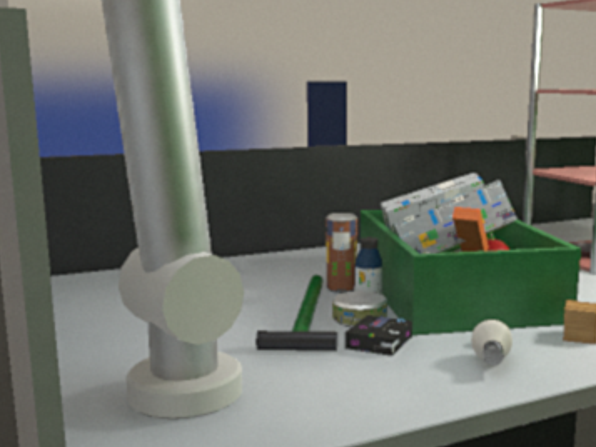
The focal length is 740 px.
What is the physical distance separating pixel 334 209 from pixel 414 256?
621 mm

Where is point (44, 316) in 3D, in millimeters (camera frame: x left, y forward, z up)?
(197, 601, -73)

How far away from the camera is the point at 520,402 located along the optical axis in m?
0.832

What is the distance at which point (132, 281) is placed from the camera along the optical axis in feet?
2.766

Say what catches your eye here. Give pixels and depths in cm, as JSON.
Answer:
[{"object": "bottle", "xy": [369, 267], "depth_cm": 118.2}, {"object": "block", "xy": [469, 229], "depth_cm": 113.8}]

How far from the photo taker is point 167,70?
768 mm

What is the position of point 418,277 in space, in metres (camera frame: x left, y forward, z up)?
(-0.172, 1.047, -0.078)

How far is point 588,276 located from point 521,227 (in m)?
0.220

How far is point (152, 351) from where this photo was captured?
2.775 ft

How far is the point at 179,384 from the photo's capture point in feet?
2.715

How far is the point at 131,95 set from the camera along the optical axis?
77.0 cm

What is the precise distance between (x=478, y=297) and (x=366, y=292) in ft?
0.607

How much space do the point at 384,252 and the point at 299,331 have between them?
10.52 inches

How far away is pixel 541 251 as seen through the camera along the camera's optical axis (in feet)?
3.487

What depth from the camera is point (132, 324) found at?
1.146 m
